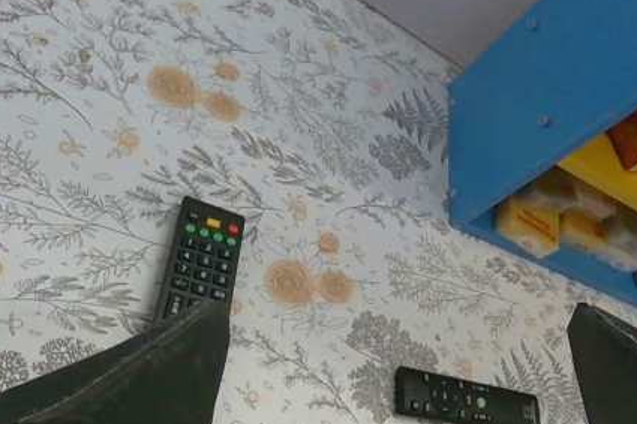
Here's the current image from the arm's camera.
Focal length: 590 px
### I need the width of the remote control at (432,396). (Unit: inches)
1.3 in

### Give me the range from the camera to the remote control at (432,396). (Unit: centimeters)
Roughly 47.1 cm.

